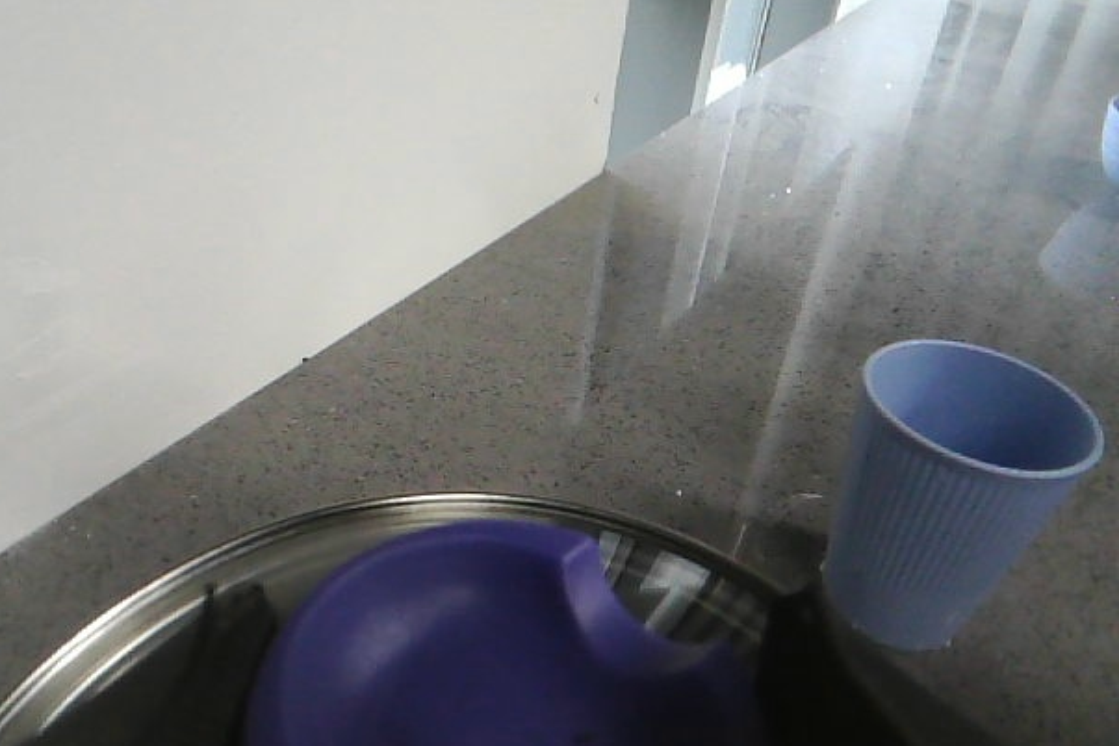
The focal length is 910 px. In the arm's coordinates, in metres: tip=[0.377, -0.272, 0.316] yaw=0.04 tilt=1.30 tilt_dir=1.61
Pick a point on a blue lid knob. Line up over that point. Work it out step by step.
Blue lid knob: pixel (498, 707)
Going straight down, the gripper lands at: (521, 673)
Error right in the image ≈ -0.002 m
Error up in the image ≈ -0.004 m
Image right, in the arm's axes = (cos(yaw), sin(yaw)) = (cos(0.04), sin(0.04)) = (0.999, 0.040)
Image up, in the arm's axes = (-sin(yaw), cos(yaw)) = (-0.040, 0.999)
Move = error right × image right + error up × image up = -0.002 × (0.999, 0.040) + (-0.004) × (-0.040, 0.999) = (-0.002, -0.004) m
New position = tip + move = (0.377, -0.272) + (-0.002, -0.004) = (0.375, -0.276) m
Length of the move = √((-0.002)² + (-0.004)²) = 0.004 m
Lined up to begin with (within 0.02 m)? 0.004 < 0.02, so yes
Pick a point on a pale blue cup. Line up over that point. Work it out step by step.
Pale blue cup: pixel (964, 487)
Going straight down, the gripper lands at: (521, 673)
Error right in the image ≈ 0.160 m
Error up in the image ≈ 0.167 m
Image right, in the arm's axes = (cos(yaw), sin(yaw)) = (cos(0.04), sin(0.04)) = (0.999, 0.040)
Image up, in the arm's axes = (-sin(yaw), cos(yaw)) = (-0.040, 0.999)
Move = error right × image right + error up × image up = 0.160 × (0.999, 0.040) + 0.167 × (-0.040, 0.999) = (0.153, 0.173) m
New position = tip + move = (0.377, -0.272) + (0.153, 0.173) = (0.530, -0.099) m
Length of the move = √(0.153² + 0.173²) = 0.231 m
Lined up to begin with (within 0.02 m)? 0.231 ≥ 0.02, so no
